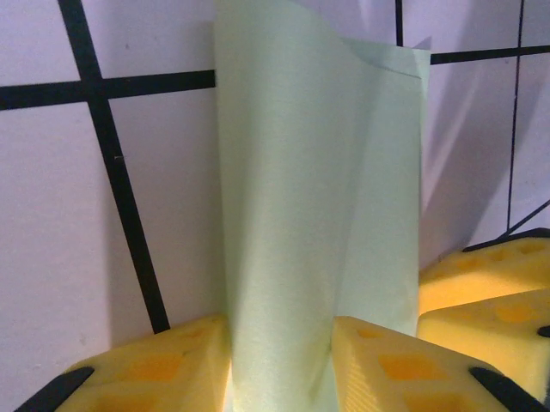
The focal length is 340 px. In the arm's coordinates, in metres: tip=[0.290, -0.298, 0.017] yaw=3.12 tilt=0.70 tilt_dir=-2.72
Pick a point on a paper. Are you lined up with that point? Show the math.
Paper: pixel (320, 109)
Spot straight below the gripper: (278, 331)
Error right in the image ≈ 0.017 m
Error up in the image ≈ 0.060 m
Image right, in the arm's axes = (cos(yaw), sin(yaw)) = (cos(3.12), sin(3.12)) = (-1.000, 0.022)
Image up, in the arm's axes = (-sin(yaw), cos(yaw)) = (-0.022, -1.000)
Move = error right × image right + error up × image up = 0.017 × (-1.000, 0.022) + 0.060 × (-0.022, -1.000) = (-0.018, -0.060) m
Goal = tip + move = (0.290, -0.298) + (-0.018, -0.060) = (0.272, -0.358) m
Distance to move = √((-0.018)² + (-0.060)²) = 0.063 m
Lined up (within 0.02 m)? 0.063 ≥ 0.02, so no
